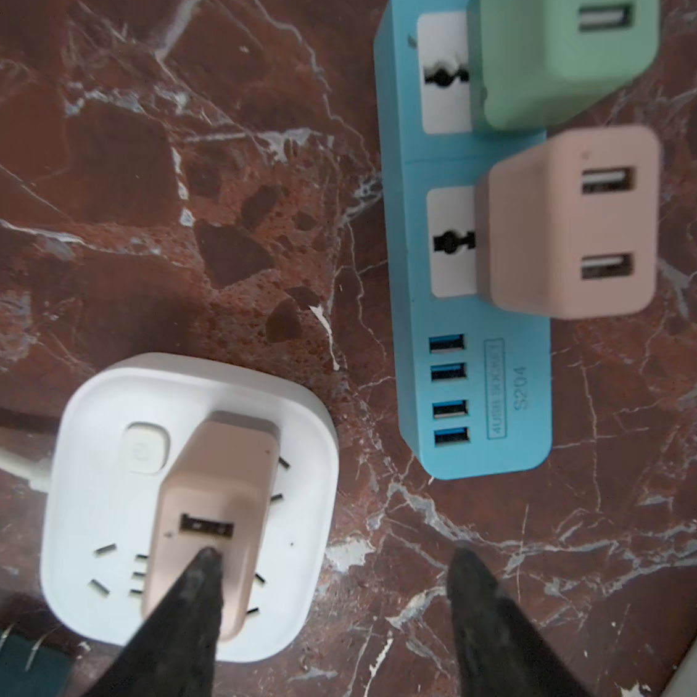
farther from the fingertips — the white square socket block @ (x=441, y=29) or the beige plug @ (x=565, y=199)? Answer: white square socket block
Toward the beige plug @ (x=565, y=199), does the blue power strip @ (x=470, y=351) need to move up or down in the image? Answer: up
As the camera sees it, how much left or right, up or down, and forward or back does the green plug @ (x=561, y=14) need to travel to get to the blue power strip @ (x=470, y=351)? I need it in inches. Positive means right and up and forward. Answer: [+0.0, -2.8, +2.2]
